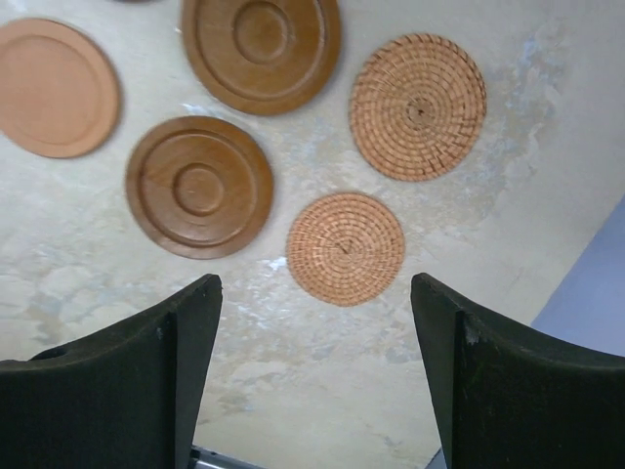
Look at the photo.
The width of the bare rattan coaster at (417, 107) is 4.2 inches.
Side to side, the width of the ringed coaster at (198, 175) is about 4.3 inches.
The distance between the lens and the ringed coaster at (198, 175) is 11.4 inches.
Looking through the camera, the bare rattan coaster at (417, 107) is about 11.6 inches away.
